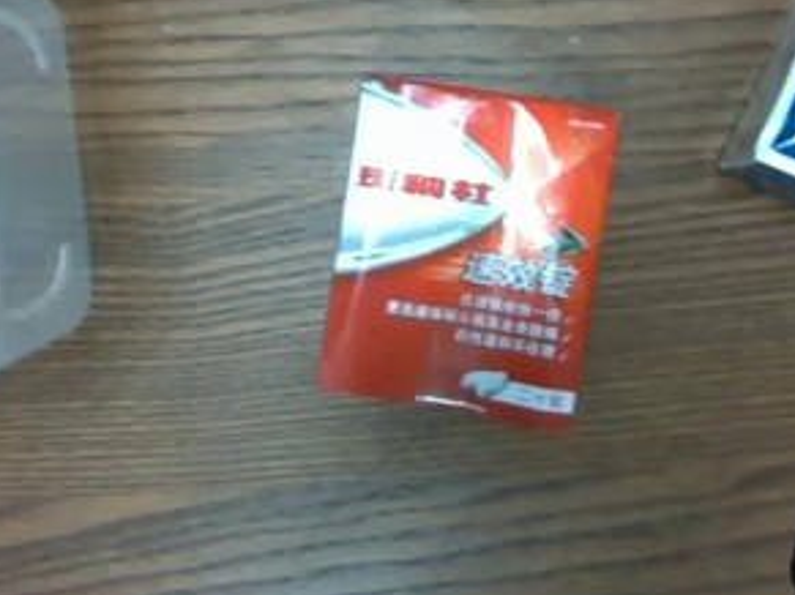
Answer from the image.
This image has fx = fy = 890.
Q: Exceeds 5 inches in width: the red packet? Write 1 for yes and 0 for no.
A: 0
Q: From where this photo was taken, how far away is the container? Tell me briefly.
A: Somewhere near 8.5 inches.
